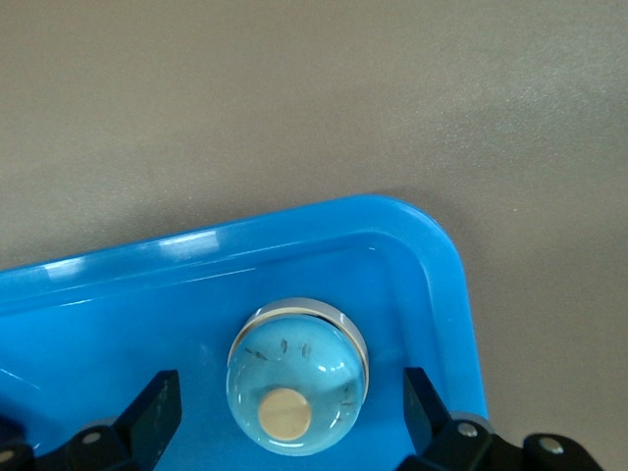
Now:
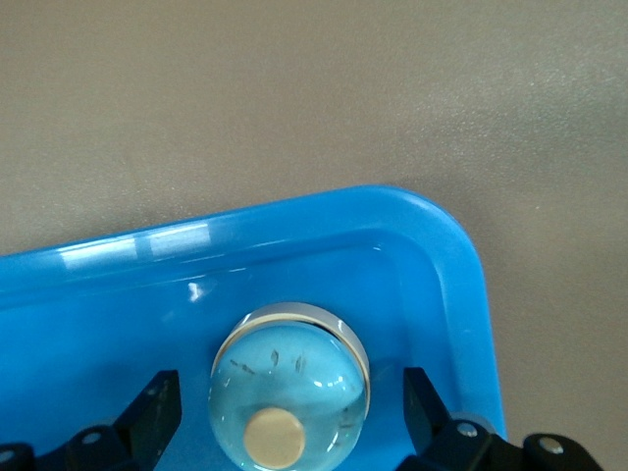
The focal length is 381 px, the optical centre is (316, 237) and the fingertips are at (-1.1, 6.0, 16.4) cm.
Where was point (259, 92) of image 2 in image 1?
[265, 111]
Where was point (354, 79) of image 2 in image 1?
[349, 99]
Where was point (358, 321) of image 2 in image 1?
[357, 313]
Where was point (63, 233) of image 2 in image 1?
[93, 239]
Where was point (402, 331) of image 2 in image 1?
[396, 321]
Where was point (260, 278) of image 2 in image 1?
[269, 276]
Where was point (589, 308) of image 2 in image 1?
[563, 298]
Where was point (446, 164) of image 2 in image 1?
[433, 172]
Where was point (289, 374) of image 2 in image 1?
[296, 360]
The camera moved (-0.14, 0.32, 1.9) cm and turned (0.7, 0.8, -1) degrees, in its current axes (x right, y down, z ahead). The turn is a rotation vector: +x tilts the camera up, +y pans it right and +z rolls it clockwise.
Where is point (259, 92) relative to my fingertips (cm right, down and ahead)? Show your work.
Match in image 1: (265, 111)
Lens distortion: small
Corrected for the turn = (265, 111) rotated by (-0.7, -0.8, 1) degrees = (262, 115)
Parallax in y = 115 - 92 = 23 px
Pixels from centre = 115 - 237 = -122 px
Depth = (focal length · move down - pixels from centre · move ahead) / parallax = (381 · 0.32 - (-122) · 1.9) / 23 = (121.92 - (-231.8)) / 23 = 353.72 / 23 = 15.4 cm
Right of the camera = (x - centre x) · depth / focal length = (259 - 316) · 15.4 / 381 = -2.3 cm
Down from the camera = (y - centre y) · depth / focal length = (92 - 237) · 15.4 / 381 = -5.9 cm
Offset = (right, down, depth) - fingertips = (-2.3, -5.9, 15.4) - (-1.1, 6.0, 16.4) = (-1.2, -11.9, -1.0) cm
If I closed now, would that point be between the fingertips? no
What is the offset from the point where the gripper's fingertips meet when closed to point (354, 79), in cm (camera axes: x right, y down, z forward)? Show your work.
Match in image 1: (349, 99)
Lens distortion: small
Corrected for the turn = (349, 99) rotated by (-0.7, -0.8, 1) degrees = (346, 105)
Parallax in y = 105 - 79 = 26 px
Pixels from centre = 105 - 237 = -132 px
Depth = (focal length · move down - pixels from centre · move ahead) / parallax = (381 · 0.32 - (-132) · 1.9) / 26 = (121.92 - (-250.8)) / 26 = 372.72 / 26 = 14.3 cm
Right of the camera = (x - centre x) · depth / focal length = (354 - 316) · 14.3 / 381 = 1.4 cm
Down from the camera = (y - centre y) · depth / focal length = (79 - 237) · 14.3 / 381 = -5.9 cm
Offset = (right, down, depth) - fingertips = (1.4, -5.9, 14.3) - (-1.1, 6.0, 16.4) = (2.5, -11.9, -2.1) cm
If I closed now, would that point be between the fingertips? no
